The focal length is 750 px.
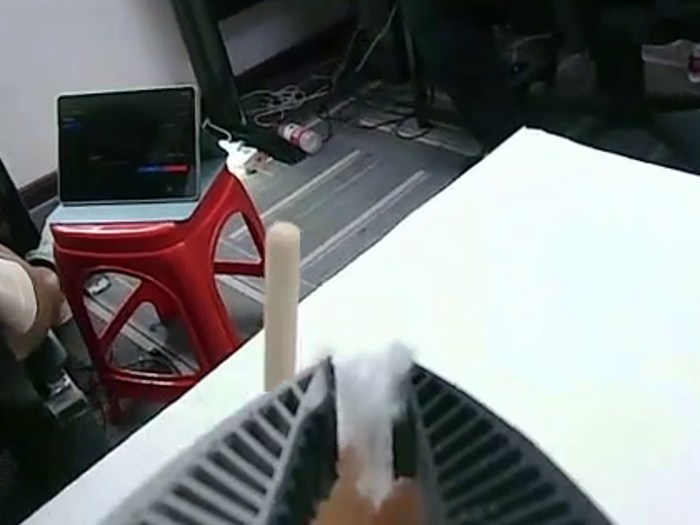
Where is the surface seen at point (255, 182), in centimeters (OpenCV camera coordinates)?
(-27.7, -23.6, 222.2)

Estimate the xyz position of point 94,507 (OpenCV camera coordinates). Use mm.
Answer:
(-148, 141, 450)

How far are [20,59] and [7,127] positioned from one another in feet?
0.640

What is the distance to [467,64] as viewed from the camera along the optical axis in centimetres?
189.3

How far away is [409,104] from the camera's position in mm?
2444

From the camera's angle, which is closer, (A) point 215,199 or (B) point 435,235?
(B) point 435,235

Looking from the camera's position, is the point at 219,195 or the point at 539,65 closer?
the point at 219,195

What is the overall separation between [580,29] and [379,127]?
2.542 ft

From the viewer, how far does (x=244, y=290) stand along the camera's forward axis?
5.871 ft

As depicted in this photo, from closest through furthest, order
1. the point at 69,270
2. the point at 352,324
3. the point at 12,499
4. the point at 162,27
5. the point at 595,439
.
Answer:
the point at 595,439 → the point at 352,324 → the point at 12,499 → the point at 69,270 → the point at 162,27

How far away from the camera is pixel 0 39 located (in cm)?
204.8

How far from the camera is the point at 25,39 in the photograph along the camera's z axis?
2.090m

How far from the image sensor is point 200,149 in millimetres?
1324

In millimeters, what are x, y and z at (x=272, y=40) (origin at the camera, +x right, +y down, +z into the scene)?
(-272, -779, 2629)

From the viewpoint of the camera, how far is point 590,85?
2.222 meters

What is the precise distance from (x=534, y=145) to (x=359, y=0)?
79.58 inches

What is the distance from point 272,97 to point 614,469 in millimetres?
2318

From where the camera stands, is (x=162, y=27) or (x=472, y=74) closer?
(x=472, y=74)

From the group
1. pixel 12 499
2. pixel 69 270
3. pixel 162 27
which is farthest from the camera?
pixel 162 27

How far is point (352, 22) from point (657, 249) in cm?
248.8

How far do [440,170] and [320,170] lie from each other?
0.360 metres

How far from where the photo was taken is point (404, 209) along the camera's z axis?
6.517ft

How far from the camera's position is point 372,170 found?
2.161 meters
